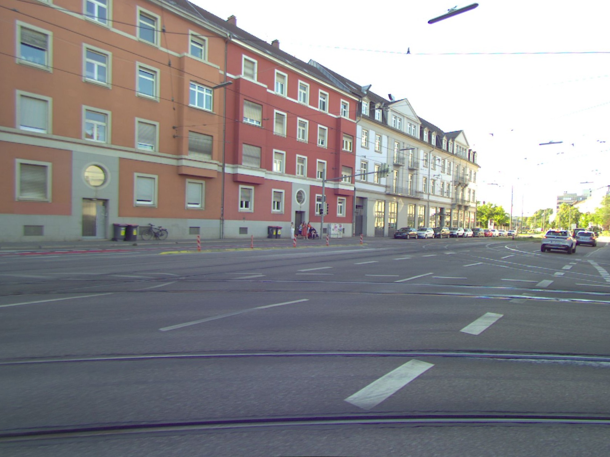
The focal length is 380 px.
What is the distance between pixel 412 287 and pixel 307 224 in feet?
90.3

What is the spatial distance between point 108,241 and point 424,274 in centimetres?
1850

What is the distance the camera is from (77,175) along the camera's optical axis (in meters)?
22.0

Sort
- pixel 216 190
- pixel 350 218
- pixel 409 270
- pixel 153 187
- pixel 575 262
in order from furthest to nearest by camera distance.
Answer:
1. pixel 350 218
2. pixel 216 190
3. pixel 153 187
4. pixel 575 262
5. pixel 409 270

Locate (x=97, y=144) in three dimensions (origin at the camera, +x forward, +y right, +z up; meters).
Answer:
(22.65, -12.22, 4.80)

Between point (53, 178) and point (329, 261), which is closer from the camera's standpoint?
point (329, 261)

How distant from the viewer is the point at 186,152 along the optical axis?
2661 cm

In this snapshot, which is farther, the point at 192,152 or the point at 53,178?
the point at 192,152

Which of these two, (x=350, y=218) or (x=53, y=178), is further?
(x=350, y=218)

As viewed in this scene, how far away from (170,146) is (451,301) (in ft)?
77.4

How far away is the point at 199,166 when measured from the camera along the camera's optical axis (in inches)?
1072

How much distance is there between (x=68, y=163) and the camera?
70.9ft

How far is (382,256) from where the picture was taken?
616 inches

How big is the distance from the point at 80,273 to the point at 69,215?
14789 millimetres

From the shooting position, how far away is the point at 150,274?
9644 mm

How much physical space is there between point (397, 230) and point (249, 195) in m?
21.2

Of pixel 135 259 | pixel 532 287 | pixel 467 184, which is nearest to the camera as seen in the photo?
pixel 532 287

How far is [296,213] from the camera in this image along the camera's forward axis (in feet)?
120

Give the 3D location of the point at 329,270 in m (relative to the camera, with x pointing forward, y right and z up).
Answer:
(11.11, 0.74, -1.20)

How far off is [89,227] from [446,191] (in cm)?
5667

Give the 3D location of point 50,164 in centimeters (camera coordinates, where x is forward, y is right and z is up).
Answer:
(2099, -1385, 337)

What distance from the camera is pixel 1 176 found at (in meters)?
19.5

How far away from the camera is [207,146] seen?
2782cm
